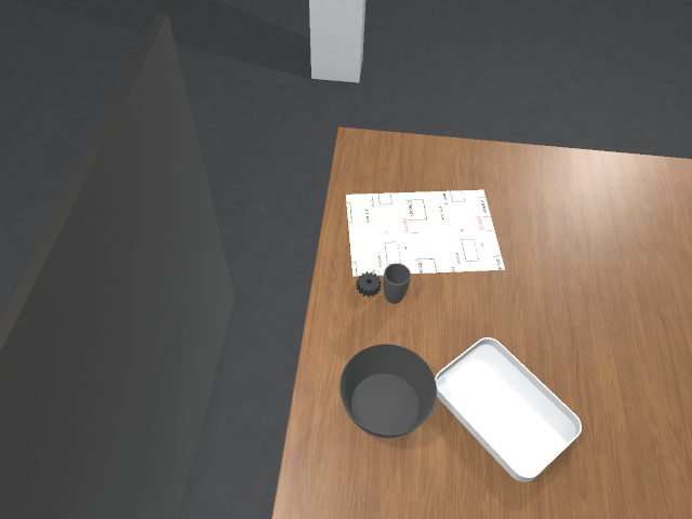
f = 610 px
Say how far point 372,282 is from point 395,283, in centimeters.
4.3

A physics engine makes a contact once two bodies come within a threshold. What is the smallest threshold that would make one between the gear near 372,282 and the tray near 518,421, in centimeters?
19.3

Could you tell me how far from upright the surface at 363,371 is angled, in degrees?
19

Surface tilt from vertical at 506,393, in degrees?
90

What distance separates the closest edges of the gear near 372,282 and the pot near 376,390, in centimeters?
14.7

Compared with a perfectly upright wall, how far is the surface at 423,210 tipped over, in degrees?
90

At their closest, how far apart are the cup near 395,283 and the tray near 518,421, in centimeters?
14.8

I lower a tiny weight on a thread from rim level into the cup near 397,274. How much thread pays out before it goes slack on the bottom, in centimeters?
6.8

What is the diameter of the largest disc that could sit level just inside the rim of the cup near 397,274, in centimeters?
4.3

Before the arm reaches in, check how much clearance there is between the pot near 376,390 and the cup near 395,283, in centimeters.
11.8

